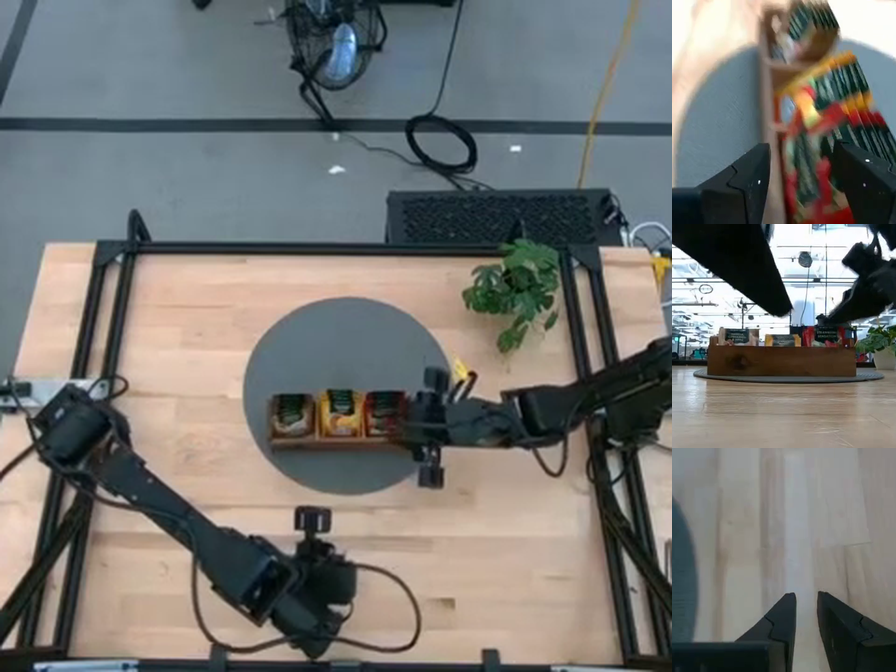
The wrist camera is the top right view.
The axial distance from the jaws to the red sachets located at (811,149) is 2.2 centimetres.
